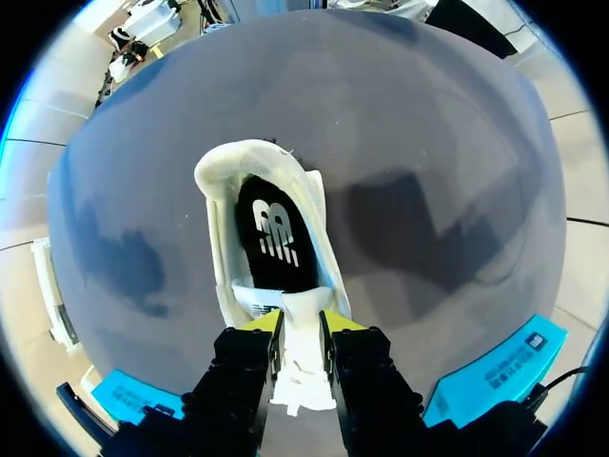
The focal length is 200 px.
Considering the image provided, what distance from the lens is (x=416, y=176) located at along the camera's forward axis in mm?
191

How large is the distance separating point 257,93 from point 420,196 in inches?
8.60

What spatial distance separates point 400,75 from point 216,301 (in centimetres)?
36.7

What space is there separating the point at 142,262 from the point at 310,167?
0.262 metres

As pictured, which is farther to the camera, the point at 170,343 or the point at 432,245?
the point at 170,343

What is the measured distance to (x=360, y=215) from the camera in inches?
7.82

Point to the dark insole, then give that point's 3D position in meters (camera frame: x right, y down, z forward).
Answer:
[273, 228], at (-0.024, -0.003, 0.162)

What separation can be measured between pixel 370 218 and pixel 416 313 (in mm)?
136

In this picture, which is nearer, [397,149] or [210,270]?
[397,149]

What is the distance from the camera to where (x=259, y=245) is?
0.542 feet

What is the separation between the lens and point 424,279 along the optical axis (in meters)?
0.202

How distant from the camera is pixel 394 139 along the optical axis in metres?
0.188

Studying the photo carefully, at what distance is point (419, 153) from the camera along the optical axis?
0.616 ft

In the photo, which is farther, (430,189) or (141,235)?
(141,235)

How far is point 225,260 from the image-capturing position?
4.96 inches

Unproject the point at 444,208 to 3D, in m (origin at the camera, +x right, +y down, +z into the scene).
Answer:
(0.167, -0.028, 0.193)

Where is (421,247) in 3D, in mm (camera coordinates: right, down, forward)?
(133, 16, 199)

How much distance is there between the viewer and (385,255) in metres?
0.202
